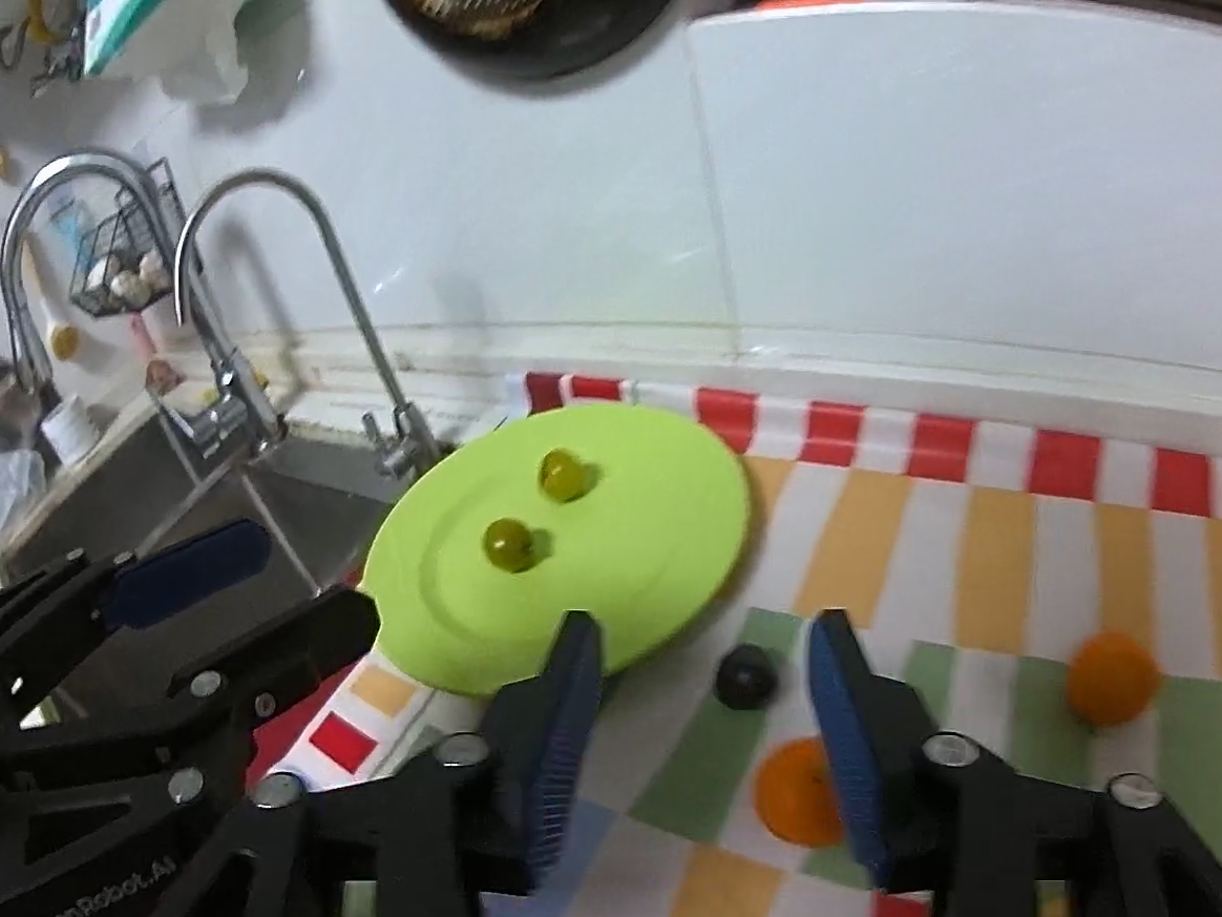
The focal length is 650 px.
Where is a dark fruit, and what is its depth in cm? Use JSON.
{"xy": [744, 675], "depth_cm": 24.7}
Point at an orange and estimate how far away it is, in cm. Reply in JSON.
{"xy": [795, 792], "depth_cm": 19.5}
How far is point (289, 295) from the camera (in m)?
0.557
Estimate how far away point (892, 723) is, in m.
0.084
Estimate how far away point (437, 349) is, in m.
0.502
